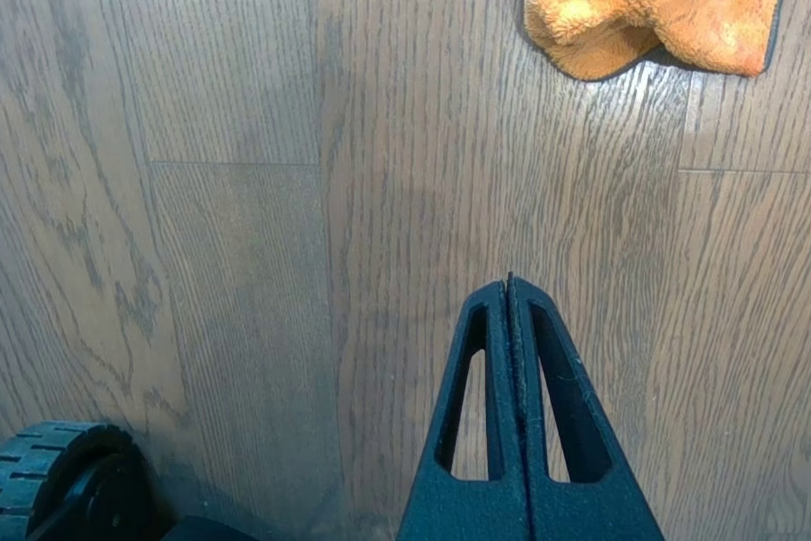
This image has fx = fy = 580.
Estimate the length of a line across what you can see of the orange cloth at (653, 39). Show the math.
Real size: about 15.5 cm
Endpoints: (532, 39), (770, 39)
Size in the image = 770 - 532 = 238 px
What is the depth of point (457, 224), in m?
0.42
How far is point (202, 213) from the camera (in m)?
0.43
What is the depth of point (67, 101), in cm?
40.5
